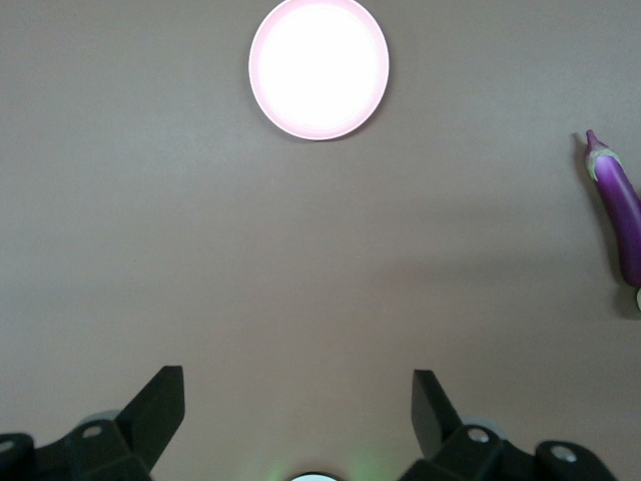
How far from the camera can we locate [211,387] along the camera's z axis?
676 millimetres

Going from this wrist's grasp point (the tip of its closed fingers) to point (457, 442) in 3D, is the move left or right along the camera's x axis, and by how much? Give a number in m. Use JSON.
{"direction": "right", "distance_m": 0.046}

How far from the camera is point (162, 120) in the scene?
59.3cm

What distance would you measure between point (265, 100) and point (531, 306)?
0.521 m

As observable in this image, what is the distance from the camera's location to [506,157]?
0.578 m

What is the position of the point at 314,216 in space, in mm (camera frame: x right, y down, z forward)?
(-14, -44, 610)

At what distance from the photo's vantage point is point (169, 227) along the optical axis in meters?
0.625

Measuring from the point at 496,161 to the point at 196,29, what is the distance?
1.592 feet

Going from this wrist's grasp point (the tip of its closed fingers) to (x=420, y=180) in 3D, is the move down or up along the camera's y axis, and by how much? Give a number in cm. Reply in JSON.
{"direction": "up", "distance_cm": 16.0}

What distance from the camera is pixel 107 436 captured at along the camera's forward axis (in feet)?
0.335

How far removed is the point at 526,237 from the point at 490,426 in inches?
13.00

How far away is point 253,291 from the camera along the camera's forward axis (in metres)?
0.638

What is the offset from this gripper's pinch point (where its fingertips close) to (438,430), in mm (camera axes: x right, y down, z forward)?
(45, -6, -48)

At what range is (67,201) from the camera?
624 millimetres

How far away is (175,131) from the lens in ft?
1.952

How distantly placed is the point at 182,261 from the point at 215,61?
0.313m

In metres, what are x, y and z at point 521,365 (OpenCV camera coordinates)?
(0.328, 0.200, 0.639)

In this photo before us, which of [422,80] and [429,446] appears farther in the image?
[422,80]

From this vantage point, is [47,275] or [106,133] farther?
[47,275]

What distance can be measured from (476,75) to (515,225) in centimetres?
23.2

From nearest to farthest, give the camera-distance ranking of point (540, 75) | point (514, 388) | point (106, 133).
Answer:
point (540, 75), point (106, 133), point (514, 388)

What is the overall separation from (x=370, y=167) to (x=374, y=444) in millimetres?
478

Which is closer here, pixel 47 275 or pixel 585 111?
pixel 585 111

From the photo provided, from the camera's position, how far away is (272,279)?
633 millimetres

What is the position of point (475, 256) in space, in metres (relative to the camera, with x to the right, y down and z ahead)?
(0.238, 0.018, 0.609)

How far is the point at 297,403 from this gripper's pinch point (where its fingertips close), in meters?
0.553

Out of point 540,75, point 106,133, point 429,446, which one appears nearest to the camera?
point 429,446
